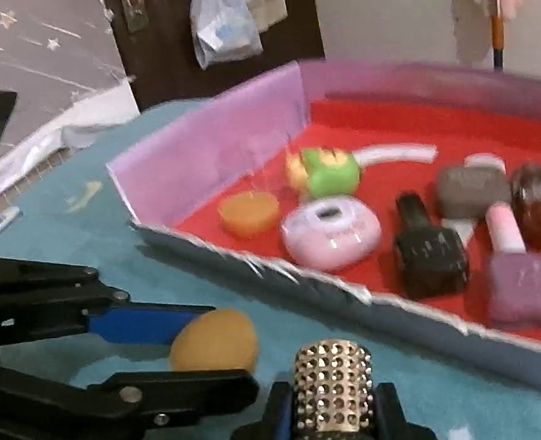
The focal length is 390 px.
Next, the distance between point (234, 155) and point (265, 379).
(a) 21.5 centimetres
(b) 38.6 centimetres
a
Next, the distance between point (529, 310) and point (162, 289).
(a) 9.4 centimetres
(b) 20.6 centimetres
b
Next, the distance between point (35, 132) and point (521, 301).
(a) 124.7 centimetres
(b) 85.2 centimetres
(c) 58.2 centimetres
b
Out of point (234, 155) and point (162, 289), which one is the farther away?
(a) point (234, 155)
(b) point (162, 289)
a
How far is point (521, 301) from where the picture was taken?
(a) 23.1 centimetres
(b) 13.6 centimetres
b
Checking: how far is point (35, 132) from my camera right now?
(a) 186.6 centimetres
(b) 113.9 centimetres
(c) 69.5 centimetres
c
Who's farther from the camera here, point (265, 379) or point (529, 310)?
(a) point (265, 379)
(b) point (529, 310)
a
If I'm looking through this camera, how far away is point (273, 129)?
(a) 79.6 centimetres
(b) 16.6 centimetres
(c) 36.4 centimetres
c
